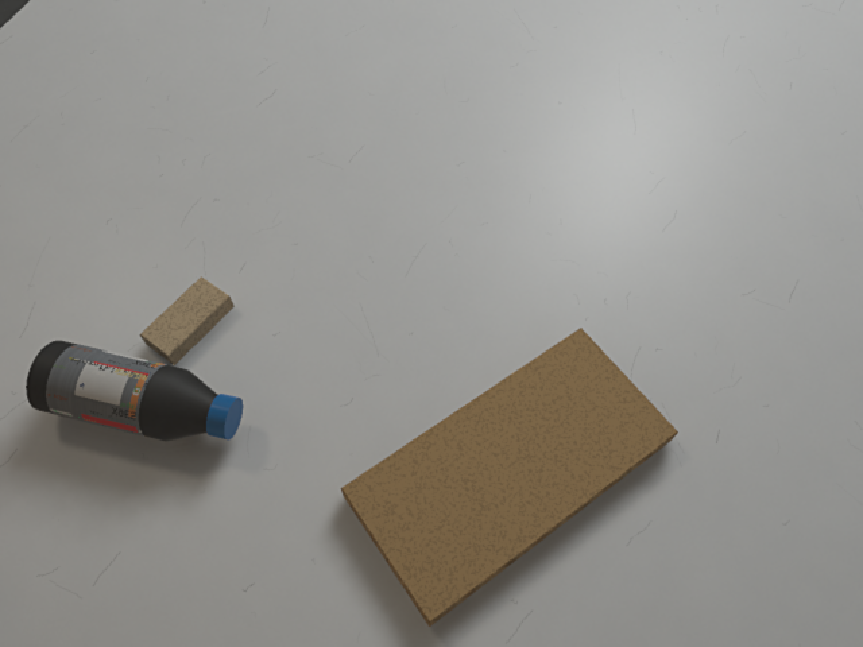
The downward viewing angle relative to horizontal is 60°.
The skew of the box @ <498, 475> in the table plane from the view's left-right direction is 36°.
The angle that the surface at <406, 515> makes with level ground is 0°.
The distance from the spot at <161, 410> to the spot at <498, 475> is 23 cm.
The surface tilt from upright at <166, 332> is 90°.
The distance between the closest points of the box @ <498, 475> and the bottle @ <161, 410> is 9 cm.
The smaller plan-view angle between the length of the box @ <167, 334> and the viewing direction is 35°.
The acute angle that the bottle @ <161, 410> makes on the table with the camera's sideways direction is 14°.
